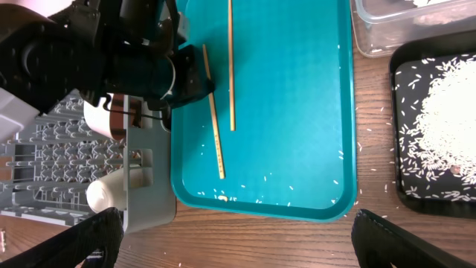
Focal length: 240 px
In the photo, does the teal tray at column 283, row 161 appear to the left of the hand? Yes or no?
no
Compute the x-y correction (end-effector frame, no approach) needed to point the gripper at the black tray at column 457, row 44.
right: 24.0cm, up: 5.1cm
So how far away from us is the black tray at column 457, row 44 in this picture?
26.2cm
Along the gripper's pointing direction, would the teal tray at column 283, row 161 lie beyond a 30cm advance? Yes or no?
no
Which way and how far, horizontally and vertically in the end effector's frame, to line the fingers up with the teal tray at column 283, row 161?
right: 6.9cm, down: 11.6cm
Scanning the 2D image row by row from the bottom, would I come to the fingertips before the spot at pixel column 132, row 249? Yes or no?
no
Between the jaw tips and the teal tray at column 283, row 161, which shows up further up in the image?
the teal tray at column 283, row 161
